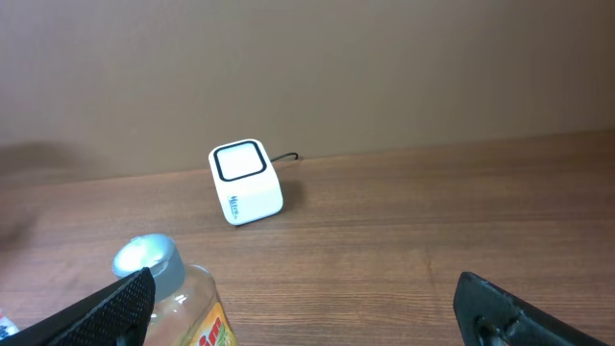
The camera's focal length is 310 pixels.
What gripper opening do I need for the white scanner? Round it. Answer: About 3 in
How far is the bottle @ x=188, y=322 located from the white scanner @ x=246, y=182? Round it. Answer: About 11 in
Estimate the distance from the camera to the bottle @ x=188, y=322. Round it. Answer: About 7 in
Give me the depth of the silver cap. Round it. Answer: About 6 in
